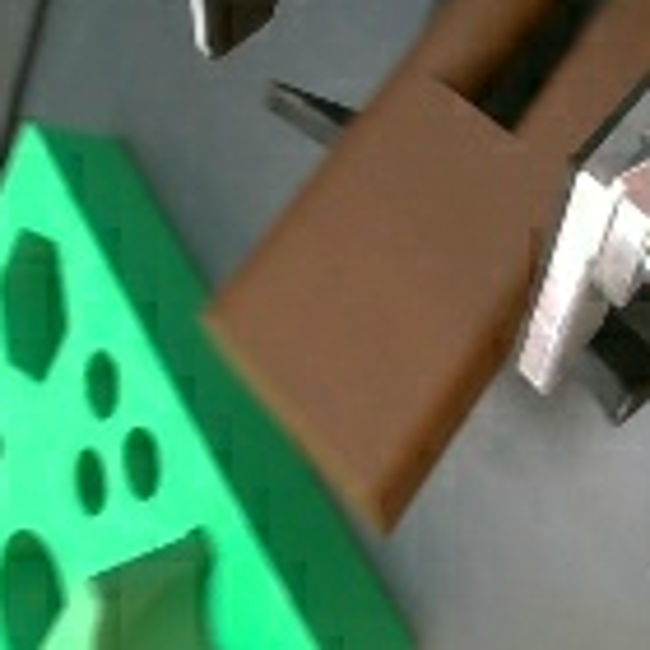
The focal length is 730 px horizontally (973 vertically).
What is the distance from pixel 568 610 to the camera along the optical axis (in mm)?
245

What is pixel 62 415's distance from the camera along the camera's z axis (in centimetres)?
31.0

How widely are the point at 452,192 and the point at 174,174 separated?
0.636 ft

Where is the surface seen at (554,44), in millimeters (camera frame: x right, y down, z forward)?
(75, -69, 235)

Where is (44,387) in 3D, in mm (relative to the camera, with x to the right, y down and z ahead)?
(-122, 20, 317)

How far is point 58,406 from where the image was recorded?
31.2 cm

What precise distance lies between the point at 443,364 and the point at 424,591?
0.132m

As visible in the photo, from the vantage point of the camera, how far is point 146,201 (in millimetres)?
341

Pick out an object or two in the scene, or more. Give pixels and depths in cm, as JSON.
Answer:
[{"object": "bright-green board", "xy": [99, 499], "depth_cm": 31.5}]

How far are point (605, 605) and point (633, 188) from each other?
0.167 meters

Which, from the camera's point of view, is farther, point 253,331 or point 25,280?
point 25,280

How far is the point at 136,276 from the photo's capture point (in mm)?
301

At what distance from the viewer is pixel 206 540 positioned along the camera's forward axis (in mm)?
266

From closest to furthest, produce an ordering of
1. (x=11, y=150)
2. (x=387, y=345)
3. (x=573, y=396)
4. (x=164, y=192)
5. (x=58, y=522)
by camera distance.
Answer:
1. (x=387, y=345)
2. (x=573, y=396)
3. (x=58, y=522)
4. (x=164, y=192)
5. (x=11, y=150)

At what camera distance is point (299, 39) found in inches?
11.73

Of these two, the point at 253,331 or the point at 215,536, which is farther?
the point at 215,536

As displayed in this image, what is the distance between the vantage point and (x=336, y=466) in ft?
0.524

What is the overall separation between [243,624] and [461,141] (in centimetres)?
15.1
